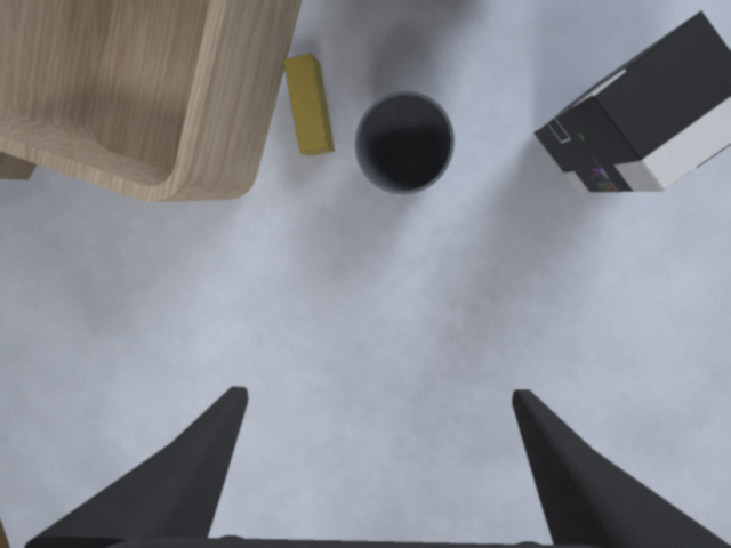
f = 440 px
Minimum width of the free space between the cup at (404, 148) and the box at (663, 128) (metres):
0.052
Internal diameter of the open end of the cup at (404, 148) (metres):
0.048
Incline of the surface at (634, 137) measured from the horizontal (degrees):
2
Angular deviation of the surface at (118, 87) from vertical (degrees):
90
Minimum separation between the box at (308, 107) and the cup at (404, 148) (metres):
0.030
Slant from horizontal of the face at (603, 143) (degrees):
90
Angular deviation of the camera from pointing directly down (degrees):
14
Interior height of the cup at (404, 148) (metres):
0.064
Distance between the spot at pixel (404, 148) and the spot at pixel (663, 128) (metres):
0.150
